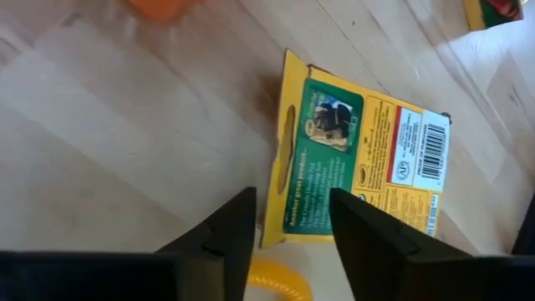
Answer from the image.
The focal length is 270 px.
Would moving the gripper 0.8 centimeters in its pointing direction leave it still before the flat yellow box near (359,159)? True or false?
true

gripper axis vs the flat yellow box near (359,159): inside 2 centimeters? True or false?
false

